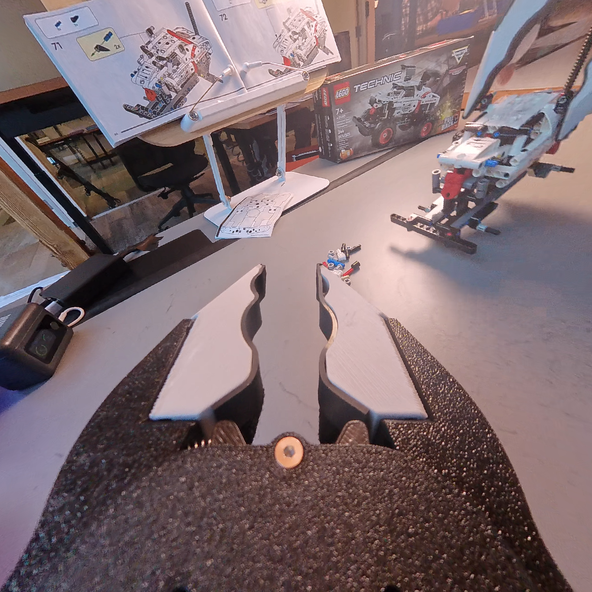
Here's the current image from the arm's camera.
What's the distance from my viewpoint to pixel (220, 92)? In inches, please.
13.3
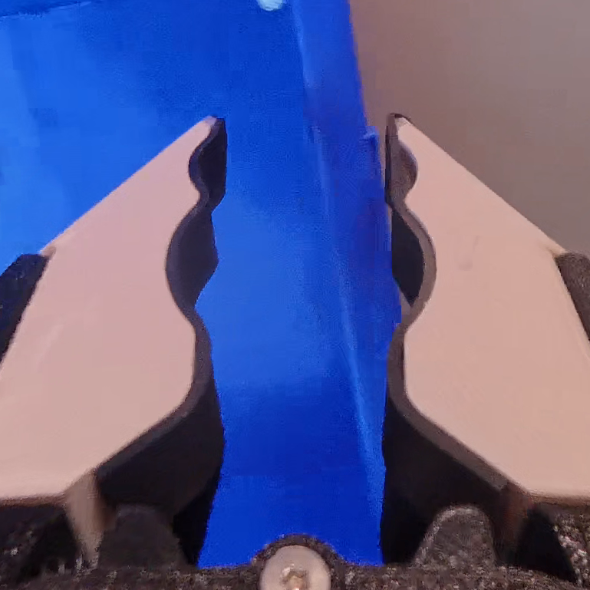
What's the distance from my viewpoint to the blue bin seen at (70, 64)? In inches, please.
8.0
